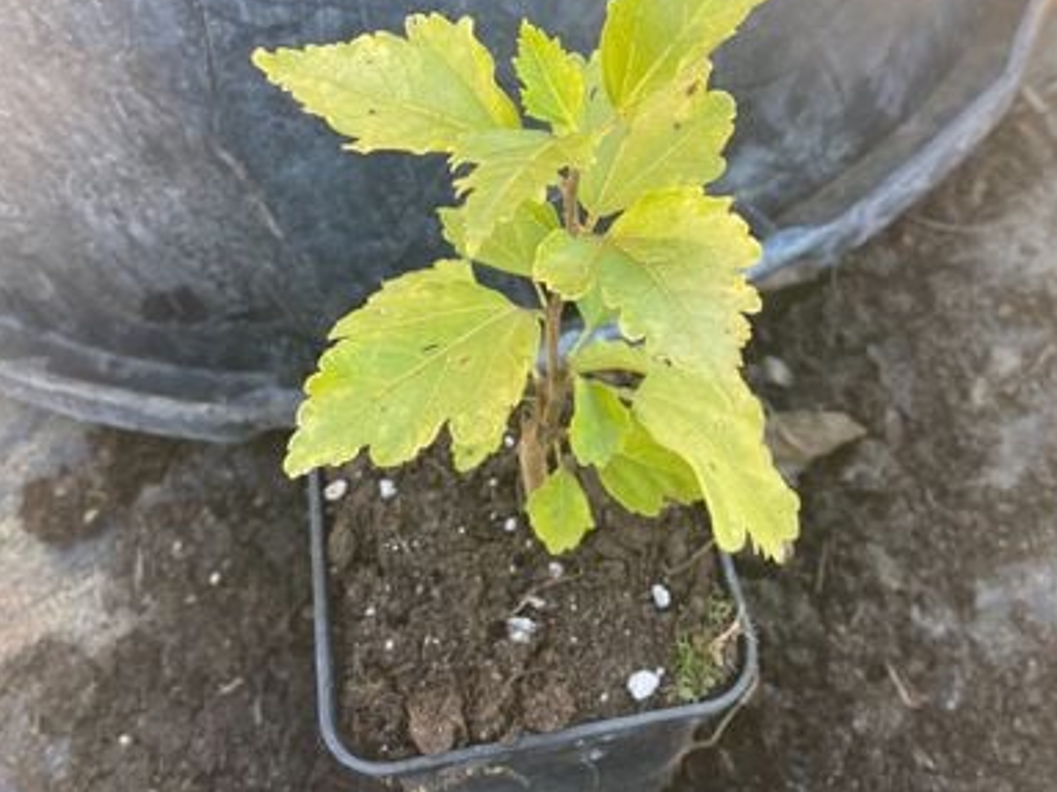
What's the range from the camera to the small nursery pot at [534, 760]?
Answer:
Around 46.8 cm.
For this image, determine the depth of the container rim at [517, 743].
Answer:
It's roughly 45.5 cm from the lens.
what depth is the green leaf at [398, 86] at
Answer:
39.0 cm.
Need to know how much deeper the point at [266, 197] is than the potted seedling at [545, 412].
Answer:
I'd say 7.9 cm.
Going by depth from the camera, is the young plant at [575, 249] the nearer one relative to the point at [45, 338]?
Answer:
Yep
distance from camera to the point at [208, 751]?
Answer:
55.4 cm from the camera.
